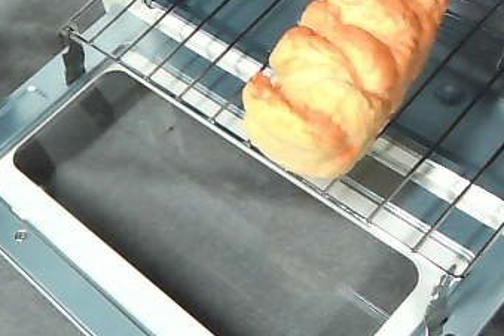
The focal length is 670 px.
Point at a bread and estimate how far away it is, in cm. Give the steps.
Position in the image: (345, 67)
Endpoints: (299, 23), (401, 99)
Apparent span = √((401 − 299)² + (99 − 23)²) = 127 px
Actual span ≈ 5.5 cm
Distance from the camera = focal length × actual span ÷ apparent span = 670 × 5.5 ÷ 127 = 29.0 cm
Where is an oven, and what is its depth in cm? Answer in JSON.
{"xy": [259, 295], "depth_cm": 36.6}
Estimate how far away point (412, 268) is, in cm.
35.7
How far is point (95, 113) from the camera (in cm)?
45.3
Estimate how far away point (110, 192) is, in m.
0.419
